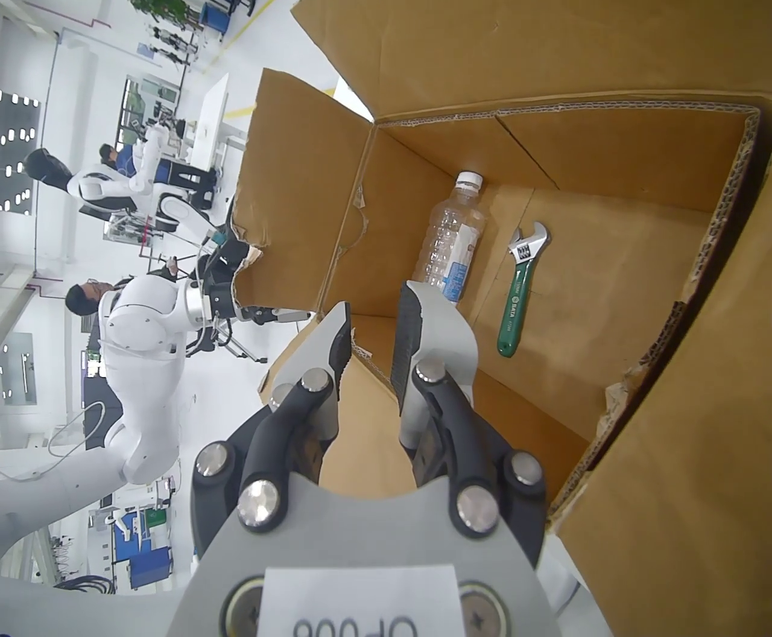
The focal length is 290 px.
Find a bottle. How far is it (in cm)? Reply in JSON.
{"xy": [449, 240], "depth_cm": 36.0}
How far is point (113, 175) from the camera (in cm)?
164.4
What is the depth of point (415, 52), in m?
0.20
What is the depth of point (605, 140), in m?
0.18
